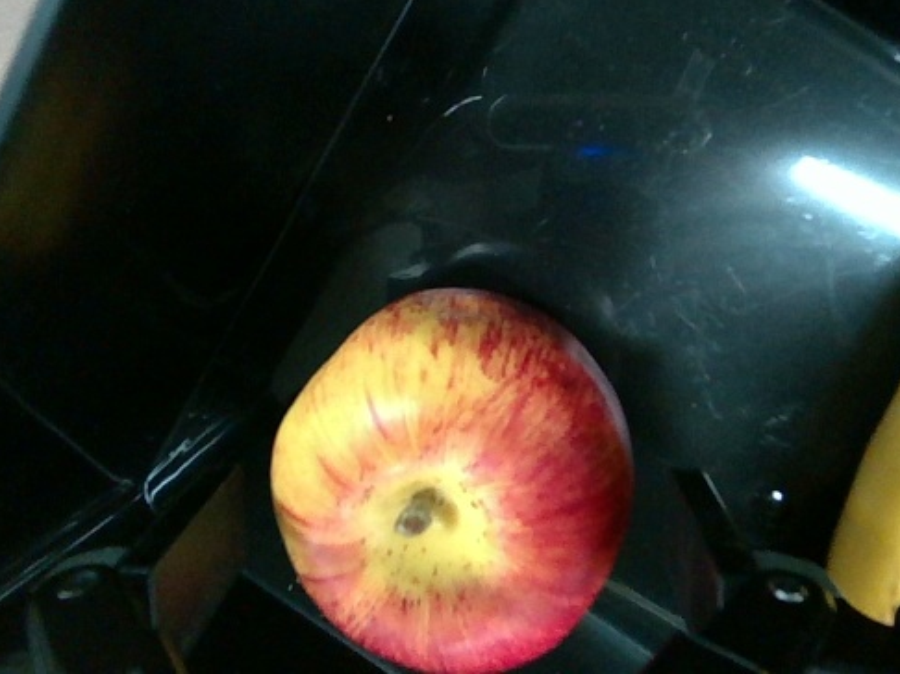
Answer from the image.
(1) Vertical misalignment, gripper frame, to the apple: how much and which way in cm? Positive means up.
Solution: 2.5
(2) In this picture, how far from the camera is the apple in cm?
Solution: 12.6
